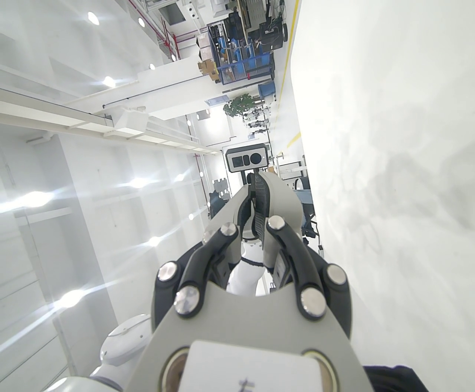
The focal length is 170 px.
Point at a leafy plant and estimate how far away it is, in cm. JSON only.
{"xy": [241, 104], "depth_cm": 539.8}
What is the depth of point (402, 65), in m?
0.137
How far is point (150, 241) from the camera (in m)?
4.662
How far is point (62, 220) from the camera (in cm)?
328.1
